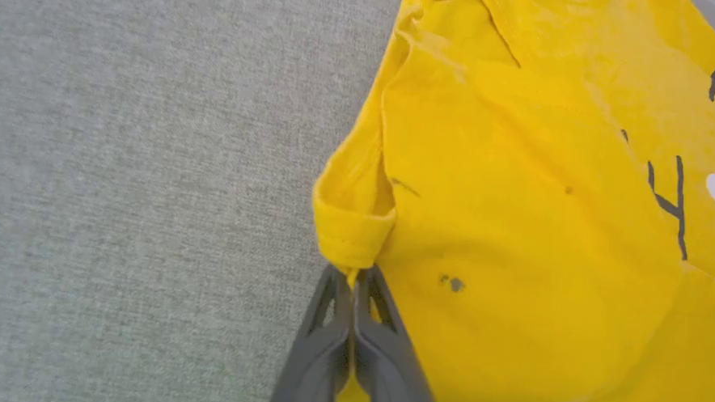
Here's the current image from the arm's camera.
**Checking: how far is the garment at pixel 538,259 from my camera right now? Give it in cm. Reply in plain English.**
Around 13.8 cm.

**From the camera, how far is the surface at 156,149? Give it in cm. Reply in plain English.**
12.6 cm, roughly.

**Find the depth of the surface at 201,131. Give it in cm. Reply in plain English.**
Maybe 13.2 cm.

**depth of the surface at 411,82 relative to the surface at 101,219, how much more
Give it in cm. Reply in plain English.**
That's about 3.4 cm.

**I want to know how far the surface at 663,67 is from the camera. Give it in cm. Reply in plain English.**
Estimated at 22.4 cm.

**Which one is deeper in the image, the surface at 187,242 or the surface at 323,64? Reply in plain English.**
The surface at 323,64 is farther.

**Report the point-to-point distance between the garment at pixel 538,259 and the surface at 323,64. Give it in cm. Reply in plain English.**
That's roughly 10.7 cm.

